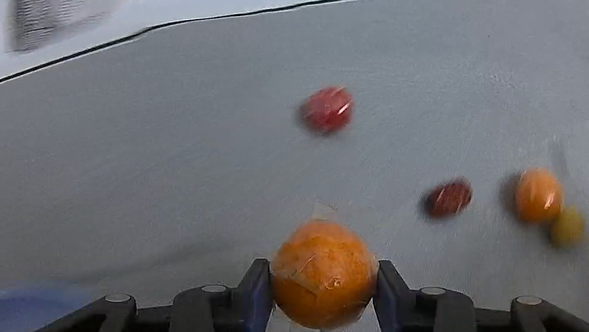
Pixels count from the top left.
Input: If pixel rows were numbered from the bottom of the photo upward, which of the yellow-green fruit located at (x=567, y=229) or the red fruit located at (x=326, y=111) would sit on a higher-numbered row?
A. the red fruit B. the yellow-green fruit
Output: A.
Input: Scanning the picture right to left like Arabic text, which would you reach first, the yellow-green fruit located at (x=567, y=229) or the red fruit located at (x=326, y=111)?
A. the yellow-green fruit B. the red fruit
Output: A.
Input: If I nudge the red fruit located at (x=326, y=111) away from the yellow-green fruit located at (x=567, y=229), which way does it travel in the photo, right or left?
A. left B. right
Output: A.
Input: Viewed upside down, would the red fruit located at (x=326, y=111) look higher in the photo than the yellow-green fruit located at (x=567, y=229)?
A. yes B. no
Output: B.
